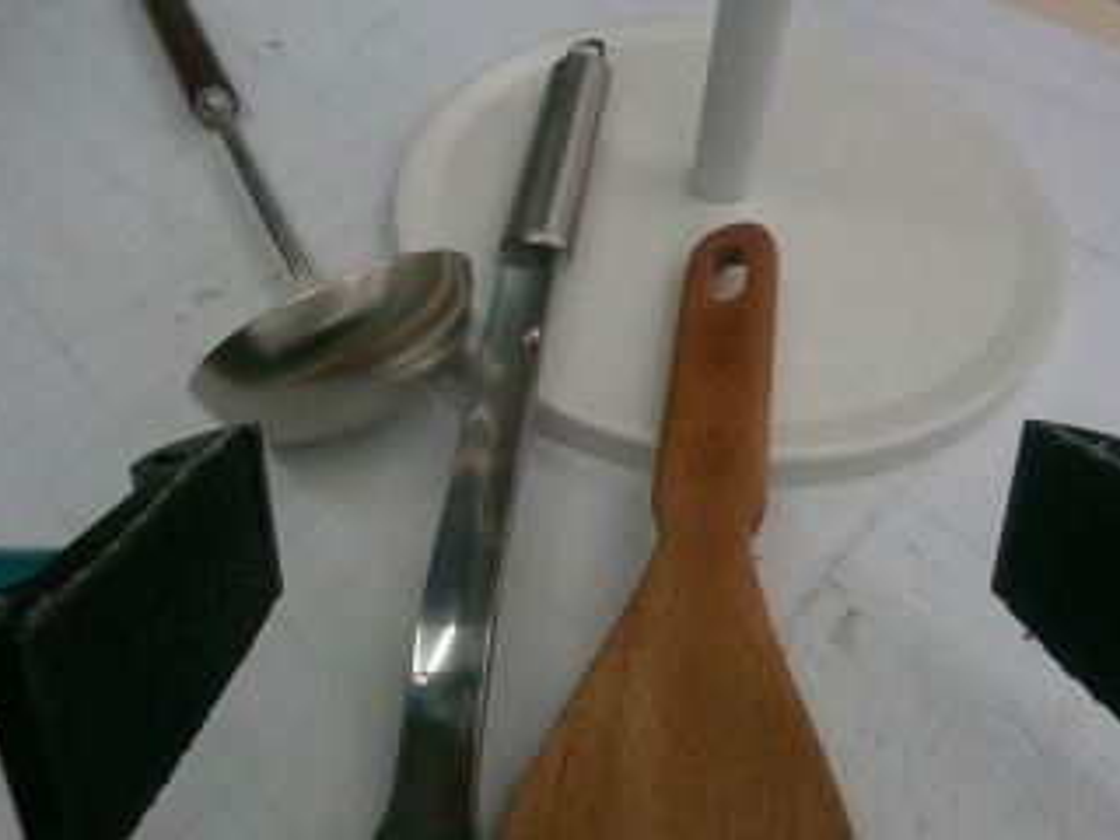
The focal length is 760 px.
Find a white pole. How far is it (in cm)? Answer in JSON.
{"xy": [740, 89], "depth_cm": 20.7}
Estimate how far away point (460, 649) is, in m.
0.15
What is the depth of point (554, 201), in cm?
22.1
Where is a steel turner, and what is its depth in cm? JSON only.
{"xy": [484, 474], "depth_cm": 17.4}
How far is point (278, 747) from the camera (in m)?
0.15
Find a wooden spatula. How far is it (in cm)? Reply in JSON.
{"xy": [701, 579], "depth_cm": 15.6}
